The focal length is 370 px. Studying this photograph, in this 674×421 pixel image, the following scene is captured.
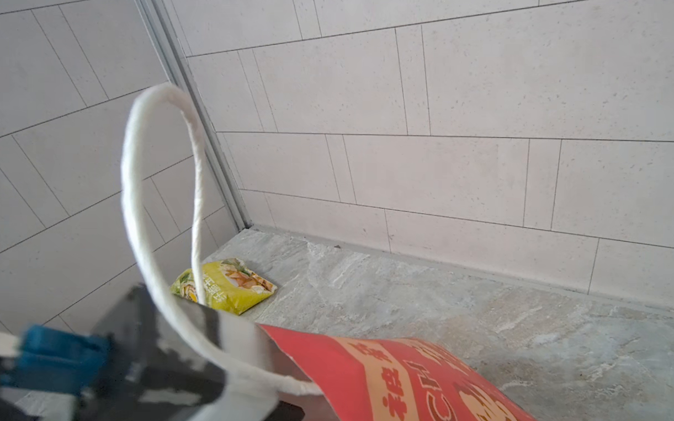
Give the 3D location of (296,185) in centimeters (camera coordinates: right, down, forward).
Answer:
(-7.8, -4.0, 77.6)

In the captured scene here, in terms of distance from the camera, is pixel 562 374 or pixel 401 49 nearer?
pixel 562 374

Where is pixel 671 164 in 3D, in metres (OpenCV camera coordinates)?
(0.372, -0.048, 0.380)

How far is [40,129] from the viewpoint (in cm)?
67.1

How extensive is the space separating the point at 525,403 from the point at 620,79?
34.3cm

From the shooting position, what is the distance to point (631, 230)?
0.429 m

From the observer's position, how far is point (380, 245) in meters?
0.708

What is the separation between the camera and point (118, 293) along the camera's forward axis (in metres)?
0.773

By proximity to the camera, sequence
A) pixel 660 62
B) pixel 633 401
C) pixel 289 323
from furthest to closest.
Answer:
1. pixel 289 323
2. pixel 660 62
3. pixel 633 401

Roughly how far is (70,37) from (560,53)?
2.403 feet

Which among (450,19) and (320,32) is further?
(320,32)

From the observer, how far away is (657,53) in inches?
14.08

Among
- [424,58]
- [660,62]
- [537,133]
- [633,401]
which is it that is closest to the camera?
[633,401]

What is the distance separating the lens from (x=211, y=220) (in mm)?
887

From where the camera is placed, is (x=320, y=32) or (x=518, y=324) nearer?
(x=518, y=324)

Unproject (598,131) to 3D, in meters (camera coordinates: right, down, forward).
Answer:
(0.304, -0.084, 0.413)

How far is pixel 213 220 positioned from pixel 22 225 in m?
0.318

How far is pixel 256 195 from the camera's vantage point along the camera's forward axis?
86.5 cm

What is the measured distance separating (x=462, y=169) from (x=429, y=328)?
0.220 m

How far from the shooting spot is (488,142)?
49.7cm

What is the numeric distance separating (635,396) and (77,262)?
0.869 meters

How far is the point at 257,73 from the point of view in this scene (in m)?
0.699

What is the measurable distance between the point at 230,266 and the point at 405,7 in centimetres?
47.3
